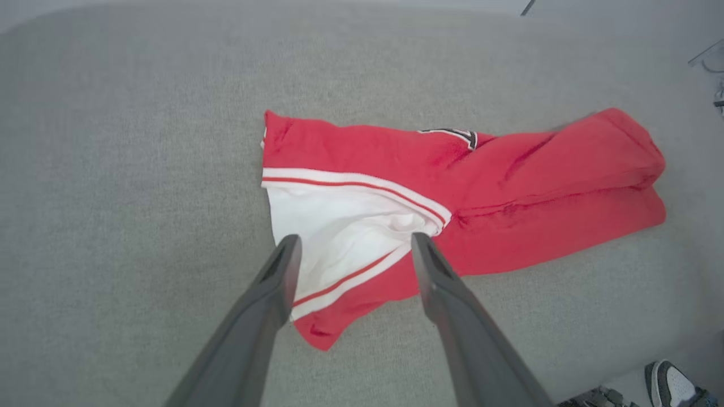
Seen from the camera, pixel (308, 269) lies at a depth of 22.1cm.
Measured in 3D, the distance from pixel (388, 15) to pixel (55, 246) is 43.2cm.
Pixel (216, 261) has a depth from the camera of 22.5cm.
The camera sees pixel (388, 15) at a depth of 36.7cm.
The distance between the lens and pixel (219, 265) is 22.4cm.
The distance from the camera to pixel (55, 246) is 21.1cm.
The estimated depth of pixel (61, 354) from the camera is 18.8cm.
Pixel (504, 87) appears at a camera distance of 34.6cm.
